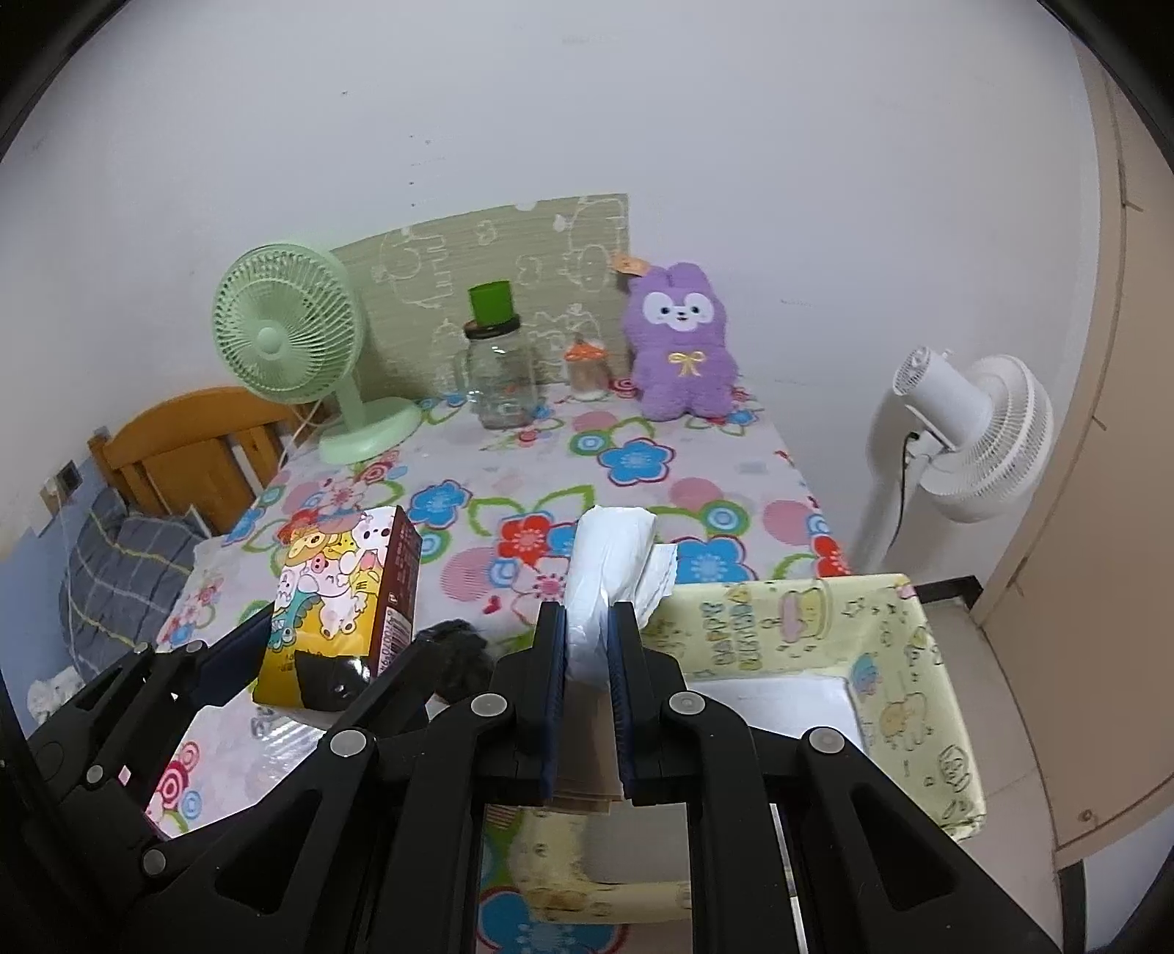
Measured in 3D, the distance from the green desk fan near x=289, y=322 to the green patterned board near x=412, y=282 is 24.1 cm.
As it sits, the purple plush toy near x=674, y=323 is 15.4 cm tall.
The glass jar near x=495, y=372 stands 12.8 cm high.
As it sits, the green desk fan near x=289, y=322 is 30.0 cm tall.
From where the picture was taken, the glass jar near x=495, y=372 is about 53.4 cm away.
